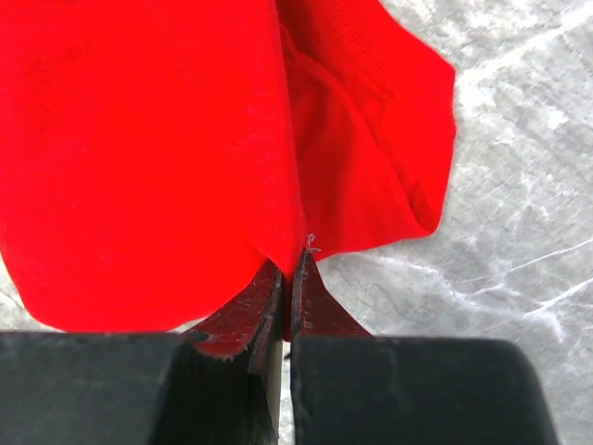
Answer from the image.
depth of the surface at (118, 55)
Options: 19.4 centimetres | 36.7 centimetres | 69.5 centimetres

19.4 centimetres

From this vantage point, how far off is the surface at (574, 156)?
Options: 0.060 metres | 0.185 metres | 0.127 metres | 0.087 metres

0.185 metres

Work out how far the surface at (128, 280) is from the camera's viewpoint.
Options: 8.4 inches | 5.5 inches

8.4 inches

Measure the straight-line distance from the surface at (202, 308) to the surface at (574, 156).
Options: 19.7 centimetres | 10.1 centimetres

19.7 centimetres

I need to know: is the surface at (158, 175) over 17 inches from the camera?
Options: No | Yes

No

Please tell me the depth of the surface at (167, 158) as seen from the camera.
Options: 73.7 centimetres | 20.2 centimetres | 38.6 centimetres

20.2 centimetres

